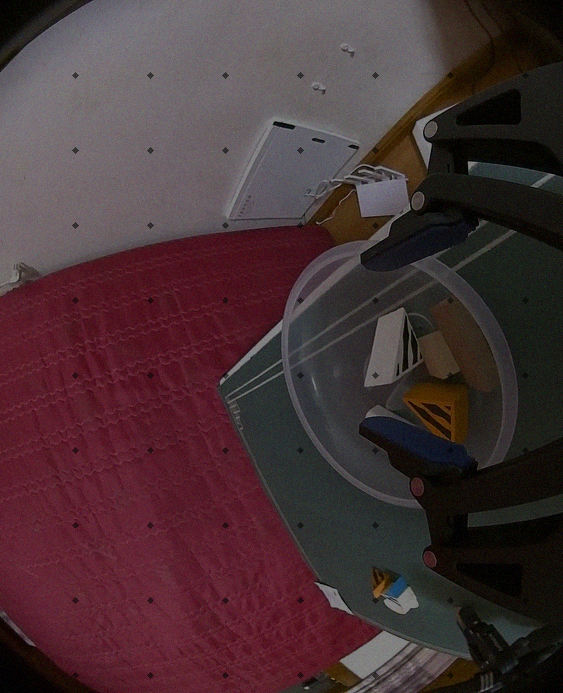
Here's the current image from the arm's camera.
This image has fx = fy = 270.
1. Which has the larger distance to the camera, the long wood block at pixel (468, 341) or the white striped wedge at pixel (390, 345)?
I think the white striped wedge.
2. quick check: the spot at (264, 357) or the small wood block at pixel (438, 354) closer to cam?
The small wood block at pixel (438, 354), I think.
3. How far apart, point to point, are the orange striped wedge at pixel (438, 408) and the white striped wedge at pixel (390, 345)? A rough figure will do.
Best guess: 56 mm.
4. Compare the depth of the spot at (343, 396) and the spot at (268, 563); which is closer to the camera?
The spot at (343, 396).
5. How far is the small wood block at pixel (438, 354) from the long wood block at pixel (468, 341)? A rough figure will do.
Somewhere around 30 mm.
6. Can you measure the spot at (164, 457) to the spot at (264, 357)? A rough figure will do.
417 mm or so.
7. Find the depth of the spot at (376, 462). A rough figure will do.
Around 245 mm.
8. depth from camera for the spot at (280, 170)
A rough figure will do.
688 mm, roughly.
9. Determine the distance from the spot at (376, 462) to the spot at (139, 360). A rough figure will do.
They're about 618 mm apart.
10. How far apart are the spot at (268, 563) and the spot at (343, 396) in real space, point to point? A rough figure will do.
It's about 635 mm.
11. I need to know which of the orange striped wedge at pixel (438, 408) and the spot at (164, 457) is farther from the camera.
The spot at (164, 457).
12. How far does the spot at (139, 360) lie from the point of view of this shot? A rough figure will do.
Around 616 mm.
